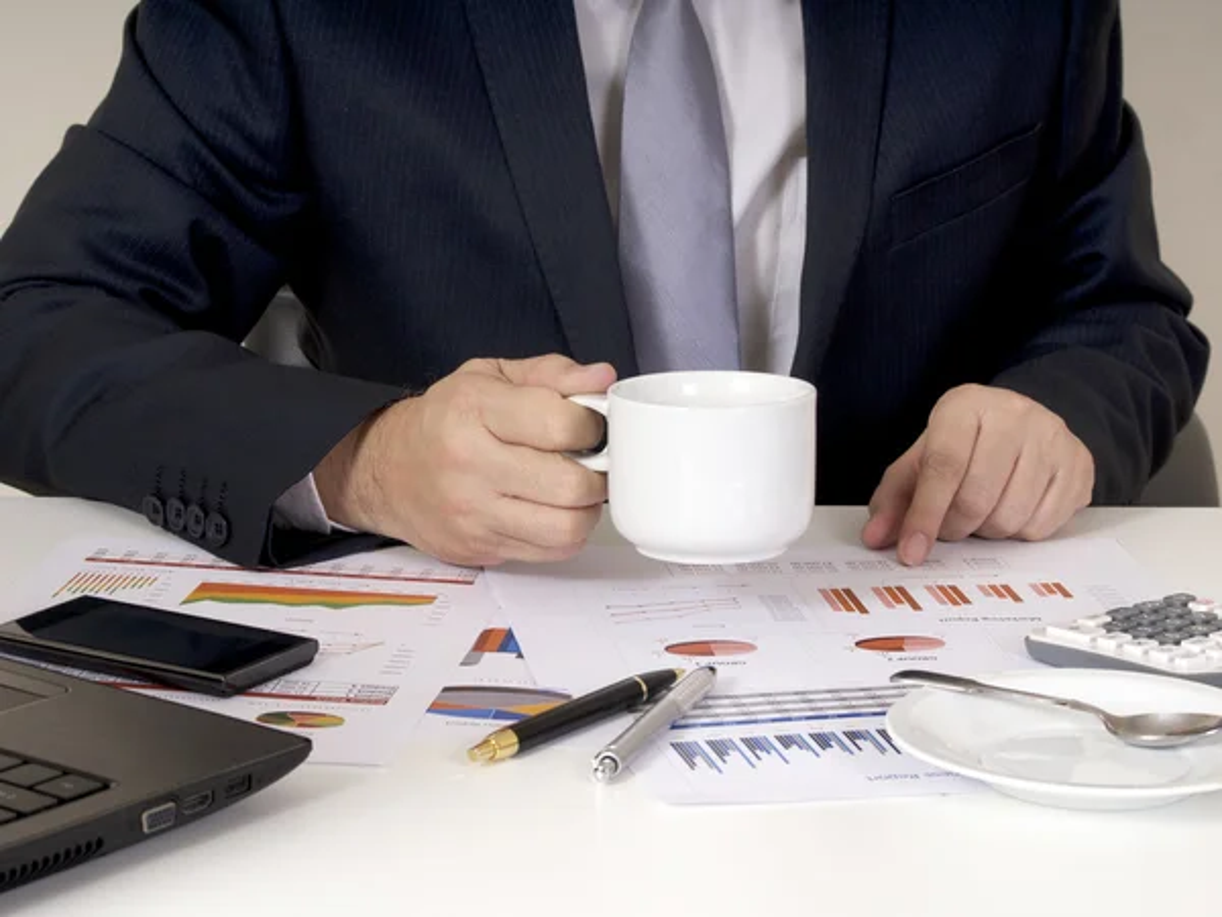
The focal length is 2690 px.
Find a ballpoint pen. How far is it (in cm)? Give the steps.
Position in the image: (575, 714)
Opposite edges: (469, 757), (681, 671)
Apparent size = √((681 − 469)² + (757 − 671)²) = 229 px
True size ≈ 8.7 cm
Depth = focal length × true size ÷ apparent size = 2690 × 8.7 ÷ 229 = 102.2 cm
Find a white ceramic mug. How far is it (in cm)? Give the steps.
Position in the image: (707, 463)
Opposite edges: (575, 455), (813, 475)
Apparent size = √((813 − 575)² + (475 − 455)²) = 239 px
True size ≈ 9.6 cm
Depth = focal length × true size ÷ apparent size = 2690 × 9.6 ÷ 239 = 108.1 cm
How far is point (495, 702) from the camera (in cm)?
106.4
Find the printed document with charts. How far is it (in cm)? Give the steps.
Position in the image: (805, 651)
Opposite edges: (536, 675), (1159, 589)
Apparent size = √((1159 − 536)² + (675 − 589)²) = 629 px
True size ≈ 26.7 cm
Depth = focal length × true size ÷ apparent size = 2690 × 26.7 ÷ 629 = 114.2 cm
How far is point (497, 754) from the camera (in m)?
1.006
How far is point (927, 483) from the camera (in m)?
1.266
